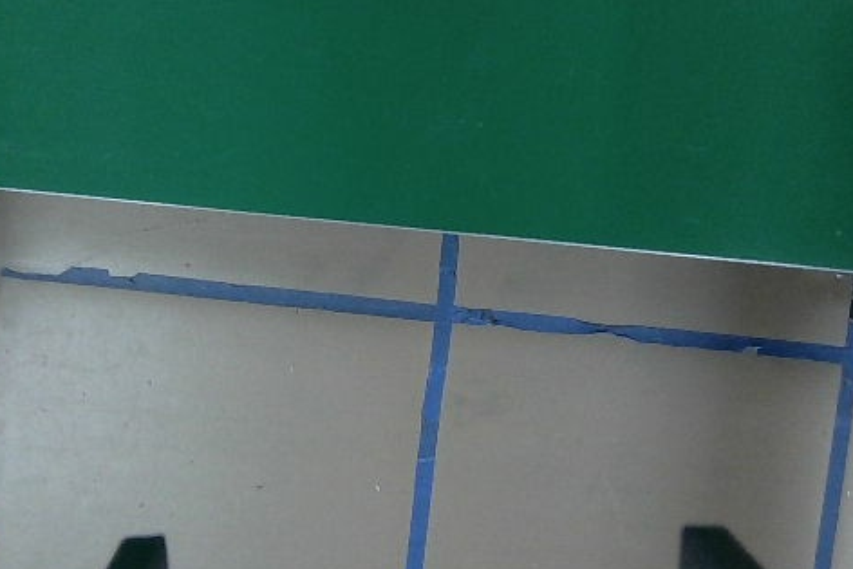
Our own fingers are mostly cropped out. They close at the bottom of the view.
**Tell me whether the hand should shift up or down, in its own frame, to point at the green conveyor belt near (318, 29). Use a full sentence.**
For pointing at the green conveyor belt near (318, 29), the required vertical shift in the tool frame is up.

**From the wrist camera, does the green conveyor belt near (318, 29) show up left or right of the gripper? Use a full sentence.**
The green conveyor belt near (318, 29) is positioned to the gripper's left.

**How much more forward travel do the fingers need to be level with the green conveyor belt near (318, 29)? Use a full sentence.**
In the gripper's forward direction, the gap from the tips to the green conveyor belt near (318, 29) measures 0.257 m.

